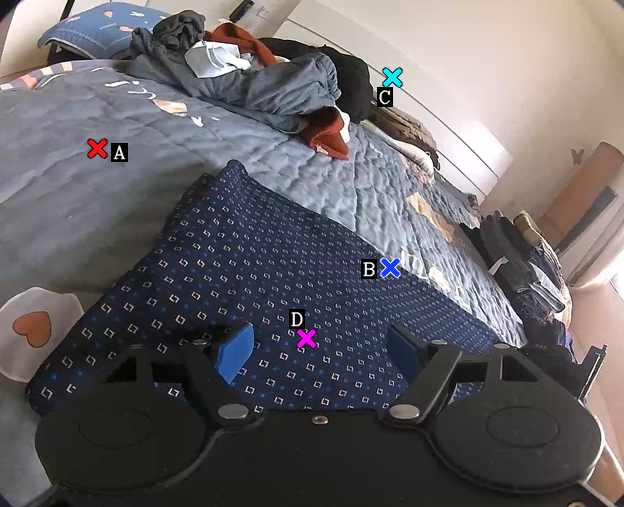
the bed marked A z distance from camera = 21.9 centimeters
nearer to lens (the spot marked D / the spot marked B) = The spot marked D
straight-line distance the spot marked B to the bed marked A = 37.5 centimeters
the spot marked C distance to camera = 139.8 centimeters
